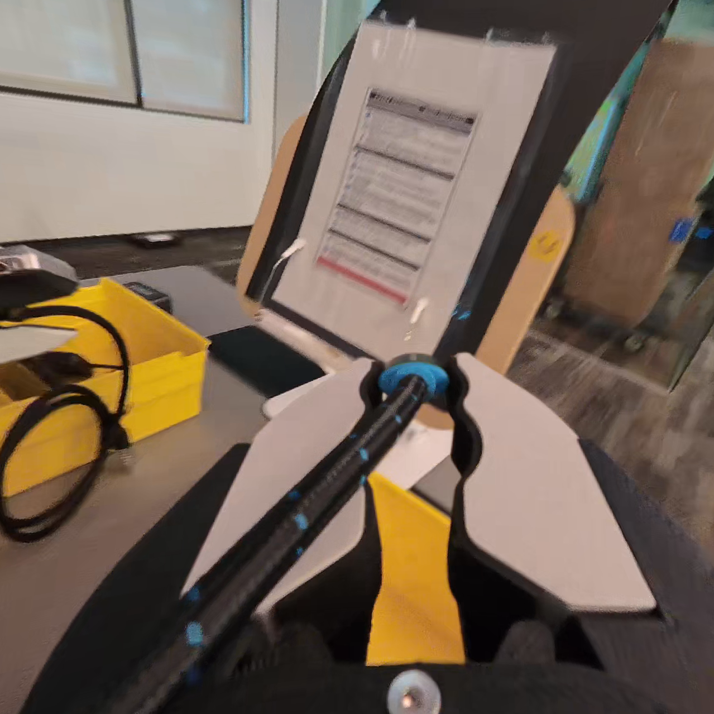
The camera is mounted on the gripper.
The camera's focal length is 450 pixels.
The distance between the lens and the spot at column 368, row 509 is 0.078 meters.
The spot at column 581, row 363 appears at a camera distance of 2.545 meters.
The scene depth at the spot at column 271, row 44 is 3.312 meters.
The range from the camera to the spot at column 359, row 619 is 0.356 meters.
The spot at column 459, row 667 and the spot at column 359, row 619 are 0.356 meters apart.
The distance between the lens and the spot at column 38, row 22 is 2.543 meters.
